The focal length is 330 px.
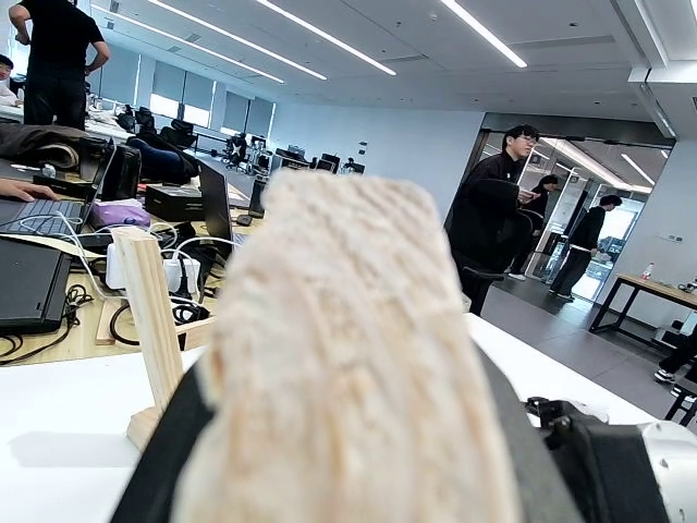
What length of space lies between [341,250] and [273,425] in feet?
0.129

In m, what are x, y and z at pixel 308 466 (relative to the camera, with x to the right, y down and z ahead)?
(-0.006, 0.030, 0.050)

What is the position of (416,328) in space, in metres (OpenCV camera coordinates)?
(0.014, 0.011, 0.065)

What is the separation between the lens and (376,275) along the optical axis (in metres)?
0.073

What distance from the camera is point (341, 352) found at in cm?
6.1

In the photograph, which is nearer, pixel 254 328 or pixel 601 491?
pixel 254 328

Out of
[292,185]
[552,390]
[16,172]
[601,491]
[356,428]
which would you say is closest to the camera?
[356,428]

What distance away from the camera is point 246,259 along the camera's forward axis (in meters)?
0.073

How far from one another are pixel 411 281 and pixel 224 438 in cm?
4.6

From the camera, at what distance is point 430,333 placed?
6.4 centimetres

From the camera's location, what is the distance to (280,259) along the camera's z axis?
7.3cm

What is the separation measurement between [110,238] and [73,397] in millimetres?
531

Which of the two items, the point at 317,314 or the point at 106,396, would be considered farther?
the point at 106,396

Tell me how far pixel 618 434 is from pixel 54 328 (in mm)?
630

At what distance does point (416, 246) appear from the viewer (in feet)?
0.262

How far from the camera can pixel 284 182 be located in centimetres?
8.6

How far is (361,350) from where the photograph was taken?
2.42 inches

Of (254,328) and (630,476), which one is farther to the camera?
(630,476)

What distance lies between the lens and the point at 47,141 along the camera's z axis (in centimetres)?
132.4

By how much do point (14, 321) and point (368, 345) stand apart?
589 millimetres

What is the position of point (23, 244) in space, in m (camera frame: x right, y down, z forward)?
(-0.625, -0.049, 0.635)

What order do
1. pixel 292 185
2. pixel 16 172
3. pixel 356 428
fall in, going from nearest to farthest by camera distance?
pixel 356 428 → pixel 292 185 → pixel 16 172

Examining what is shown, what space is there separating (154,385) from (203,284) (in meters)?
0.428
